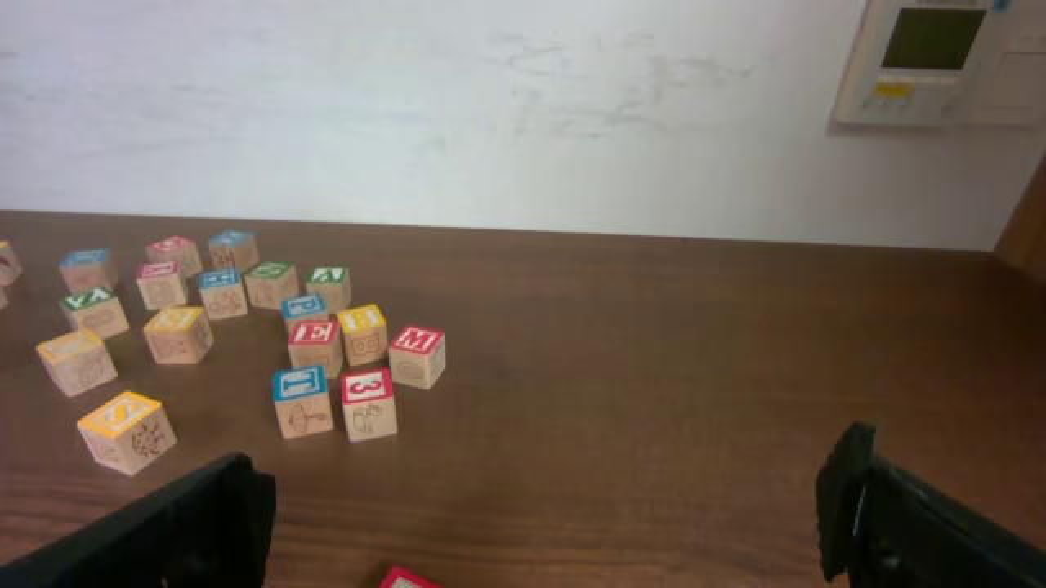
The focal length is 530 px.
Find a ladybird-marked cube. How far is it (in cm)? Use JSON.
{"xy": [128, 433], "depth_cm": 29.3}
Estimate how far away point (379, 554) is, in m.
0.264
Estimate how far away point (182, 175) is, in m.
0.611
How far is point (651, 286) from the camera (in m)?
0.526
